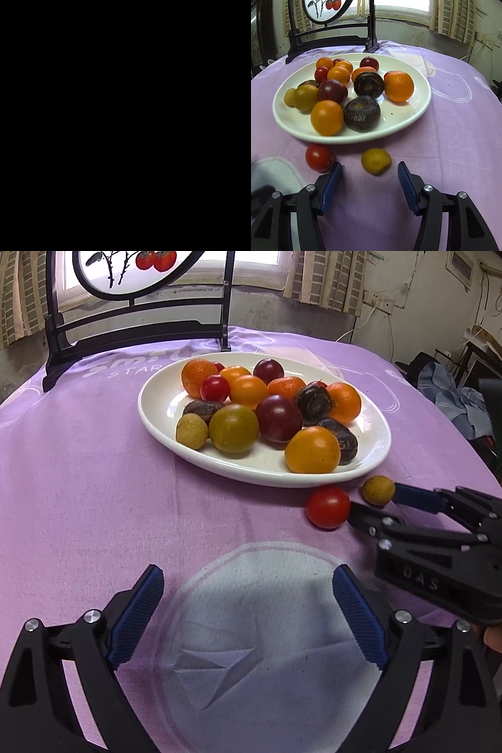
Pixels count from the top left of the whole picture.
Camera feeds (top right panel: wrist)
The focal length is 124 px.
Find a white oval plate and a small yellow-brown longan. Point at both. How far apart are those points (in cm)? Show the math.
White oval plate: at (409, 120), depth: about 11.5 cm
Small yellow-brown longan: at (376, 161), depth: about 10.6 cm
Gap across the image: about 4.9 cm
Depth gap = 11.5 - 10.6 = 0.9 cm
Straight-line distance = sqrt(gap across the image^2 + depth gap^2) = sqrt(4.9^2 + 0.9^2) = 5.0 cm
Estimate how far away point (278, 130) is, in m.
0.152
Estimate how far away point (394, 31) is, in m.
0.705
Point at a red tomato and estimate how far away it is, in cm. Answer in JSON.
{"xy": [318, 157], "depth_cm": 10.7}
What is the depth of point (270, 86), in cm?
24.1
